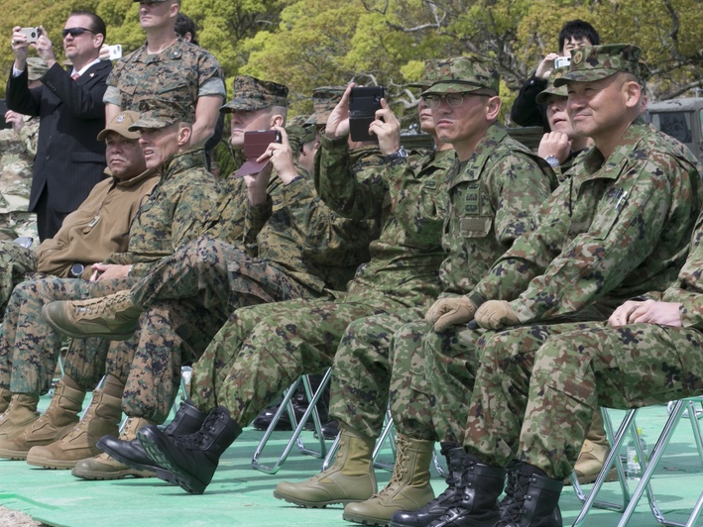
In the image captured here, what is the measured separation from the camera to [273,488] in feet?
41.8

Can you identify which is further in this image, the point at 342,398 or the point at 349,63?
the point at 349,63

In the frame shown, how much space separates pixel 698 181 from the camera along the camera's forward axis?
1001 cm

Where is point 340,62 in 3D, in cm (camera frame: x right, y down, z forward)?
(-25, -463, 6816)

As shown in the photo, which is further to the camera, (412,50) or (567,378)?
(412,50)

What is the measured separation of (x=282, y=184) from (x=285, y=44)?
5759 centimetres

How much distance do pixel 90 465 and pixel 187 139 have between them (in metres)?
2.26

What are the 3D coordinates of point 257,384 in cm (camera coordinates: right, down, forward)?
(-37, 48, 1166)

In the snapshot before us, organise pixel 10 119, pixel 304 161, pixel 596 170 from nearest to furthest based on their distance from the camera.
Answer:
1. pixel 596 170
2. pixel 304 161
3. pixel 10 119

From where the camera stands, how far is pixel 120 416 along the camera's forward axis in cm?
1416

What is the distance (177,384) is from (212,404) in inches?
48.8

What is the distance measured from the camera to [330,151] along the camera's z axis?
39.6ft

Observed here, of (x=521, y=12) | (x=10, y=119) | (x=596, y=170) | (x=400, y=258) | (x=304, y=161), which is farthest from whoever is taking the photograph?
(x=521, y=12)

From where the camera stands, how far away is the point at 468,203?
36.0ft

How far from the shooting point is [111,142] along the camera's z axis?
1505 centimetres

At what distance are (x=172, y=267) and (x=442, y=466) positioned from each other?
1906 millimetres

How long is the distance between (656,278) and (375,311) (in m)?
2.13

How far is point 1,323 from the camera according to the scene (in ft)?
53.8

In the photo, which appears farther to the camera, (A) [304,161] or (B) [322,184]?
(A) [304,161]

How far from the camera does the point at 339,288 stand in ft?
43.7

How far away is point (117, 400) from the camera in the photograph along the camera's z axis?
546 inches

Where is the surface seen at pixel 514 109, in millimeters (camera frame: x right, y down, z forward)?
(855, -811, 15552)

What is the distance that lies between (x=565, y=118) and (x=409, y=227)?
1321 millimetres
